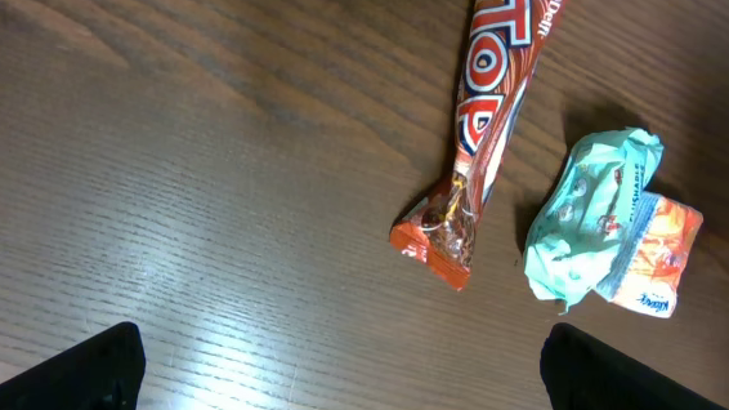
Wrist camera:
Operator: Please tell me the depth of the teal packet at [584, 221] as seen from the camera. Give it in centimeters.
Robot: 24 cm
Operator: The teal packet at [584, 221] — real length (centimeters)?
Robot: 11 cm
